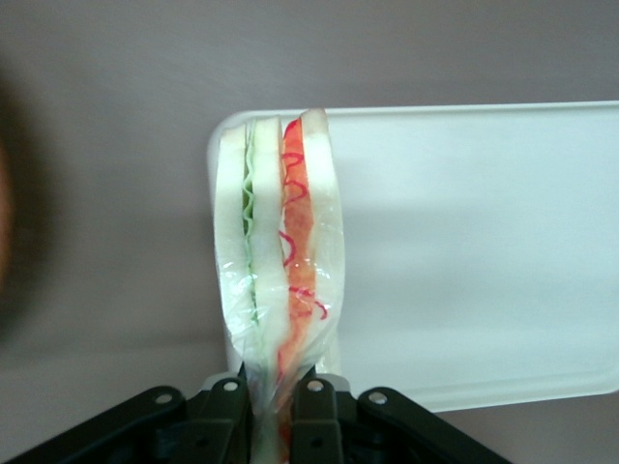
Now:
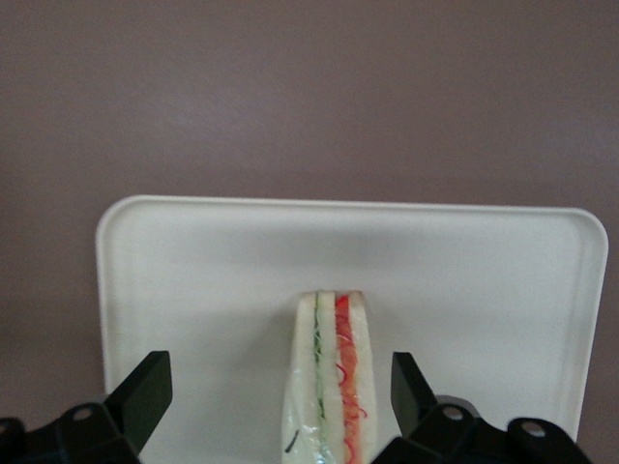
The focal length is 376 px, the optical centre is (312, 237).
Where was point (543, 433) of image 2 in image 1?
on the gripper
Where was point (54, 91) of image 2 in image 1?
[163, 21]
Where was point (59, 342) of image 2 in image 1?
[179, 266]
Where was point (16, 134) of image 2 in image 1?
[130, 67]
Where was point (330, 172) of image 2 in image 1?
[422, 86]
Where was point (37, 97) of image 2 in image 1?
[147, 28]
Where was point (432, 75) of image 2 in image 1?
out of view
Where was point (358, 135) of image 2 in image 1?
[447, 48]
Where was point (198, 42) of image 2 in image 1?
out of view
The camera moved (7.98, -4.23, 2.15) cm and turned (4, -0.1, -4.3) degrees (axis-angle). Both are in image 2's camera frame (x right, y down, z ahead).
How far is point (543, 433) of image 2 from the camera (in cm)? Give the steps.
Match in image 1: it moves with the camera, so can't triangulate
Depth ≈ 9.3 cm
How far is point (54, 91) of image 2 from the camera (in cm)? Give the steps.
Match in image 1: (163, 21)
Lens distortion: small
Without the rotation = (163, 21) rotated by (-4, 0.1, 4.3) degrees = (184, 45)
Shift in x = 184 - 54 = 130 px
Pixels from centre = 184 - 312 = -128 px
Depth = (focal length * move right - pixels from centre * move ahead) / shift = (376 * 7.98 - (-128) * 2.15) / 130 = (3000.48 - (-275.2)) / 130 = 3275.68 / 130 = 25.2 cm
